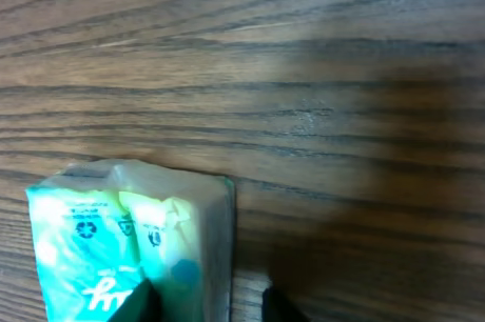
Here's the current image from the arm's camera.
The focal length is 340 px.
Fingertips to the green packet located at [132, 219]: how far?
Close to 34 mm.
